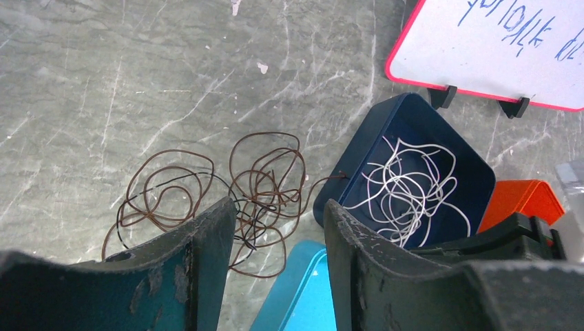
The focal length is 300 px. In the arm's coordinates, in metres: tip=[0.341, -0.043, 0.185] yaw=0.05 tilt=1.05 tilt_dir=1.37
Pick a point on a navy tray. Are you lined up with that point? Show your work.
Navy tray: pixel (404, 118)
Spot straight below the gripper: (219, 201)
Offset right in the image ≈ 0.239 m
Offset up in the image ≈ 0.112 m
Image right, in the arm's axes = (cos(yaw), sin(yaw)) = (cos(0.05), sin(0.05)) = (0.999, 0.050)
Image up, in the arm's axes = (-sin(yaw), cos(yaw)) = (-0.050, 0.999)
Move = offset right · image right + offset up · image up = 0.239 · (0.999, 0.050) + 0.112 · (-0.050, 0.999) = (0.233, 0.124) m
Target = tip + move = (0.341, -0.043) + (0.233, 0.124) = (0.574, 0.081) m
Distance to move = √(0.233² + 0.124²) = 0.264 m
Lined up (within 0.02 m)? 0.264 ≥ 0.02, so no
